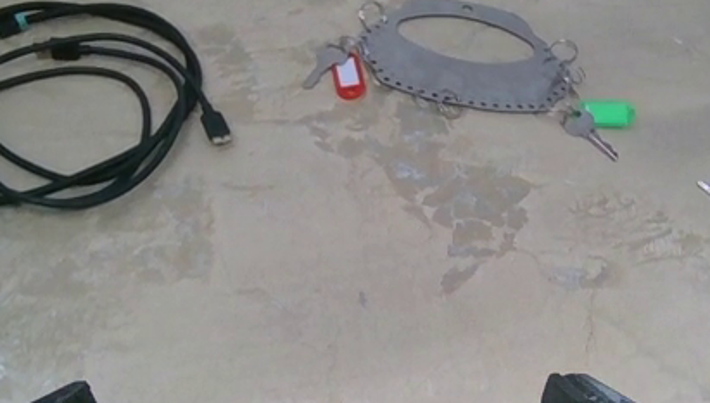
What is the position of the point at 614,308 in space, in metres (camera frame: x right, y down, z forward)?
(0.171, 0.071, 0.482)

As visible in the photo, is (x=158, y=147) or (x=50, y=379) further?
(x=158, y=147)

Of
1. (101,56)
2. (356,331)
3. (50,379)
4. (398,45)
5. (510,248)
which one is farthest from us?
(398,45)

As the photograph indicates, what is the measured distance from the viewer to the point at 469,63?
59.8 centimetres

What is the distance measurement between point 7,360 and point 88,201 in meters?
0.110

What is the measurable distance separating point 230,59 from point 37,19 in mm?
144

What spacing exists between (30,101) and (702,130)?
505 millimetres

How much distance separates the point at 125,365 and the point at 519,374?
23.4 cm

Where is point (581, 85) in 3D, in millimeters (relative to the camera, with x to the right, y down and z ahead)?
(182, -92, 602)

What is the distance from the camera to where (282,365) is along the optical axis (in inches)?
17.01

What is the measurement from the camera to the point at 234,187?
50.3 centimetres

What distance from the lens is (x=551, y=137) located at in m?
0.565

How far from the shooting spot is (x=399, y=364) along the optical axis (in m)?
0.441

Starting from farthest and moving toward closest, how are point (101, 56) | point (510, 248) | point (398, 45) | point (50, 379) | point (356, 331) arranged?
point (398, 45), point (101, 56), point (510, 248), point (356, 331), point (50, 379)

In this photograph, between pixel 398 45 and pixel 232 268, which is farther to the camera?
pixel 398 45

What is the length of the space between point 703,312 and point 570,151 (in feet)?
0.493

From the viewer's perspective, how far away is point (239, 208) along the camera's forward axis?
1.619 feet

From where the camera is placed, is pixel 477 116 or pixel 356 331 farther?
pixel 477 116

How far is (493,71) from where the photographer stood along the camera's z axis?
1.957 ft

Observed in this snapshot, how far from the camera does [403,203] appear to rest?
0.512 metres

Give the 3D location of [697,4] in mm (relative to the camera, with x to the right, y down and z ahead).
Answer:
(312, -179, 684)

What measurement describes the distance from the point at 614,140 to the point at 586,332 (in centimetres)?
17.2

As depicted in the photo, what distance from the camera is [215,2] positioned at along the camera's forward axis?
0.606 metres
